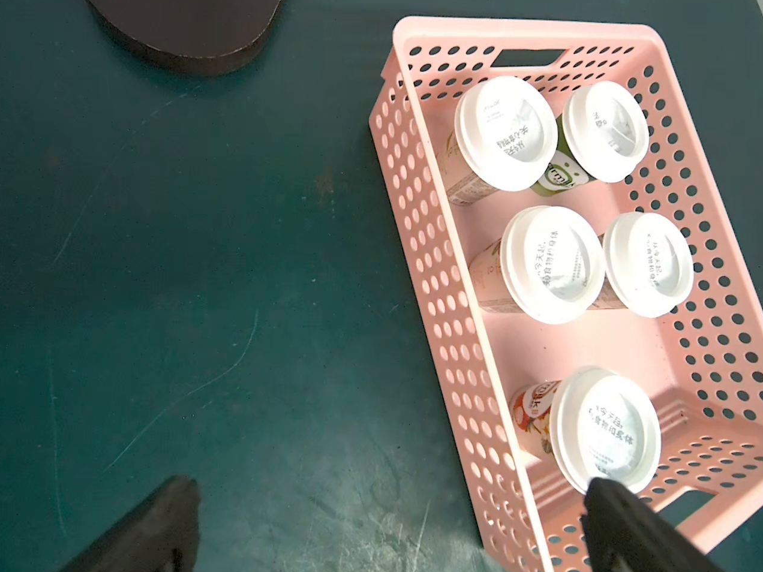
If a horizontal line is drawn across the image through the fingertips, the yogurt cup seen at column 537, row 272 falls above it.
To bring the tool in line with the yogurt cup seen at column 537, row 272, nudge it right.
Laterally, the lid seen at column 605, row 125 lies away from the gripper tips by 15.6 cm to the right.
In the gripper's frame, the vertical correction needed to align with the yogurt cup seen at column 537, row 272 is 3.0 cm down.
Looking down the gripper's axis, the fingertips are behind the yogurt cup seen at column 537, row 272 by 17.4 cm.
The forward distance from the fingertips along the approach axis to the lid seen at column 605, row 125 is 24.7 cm.
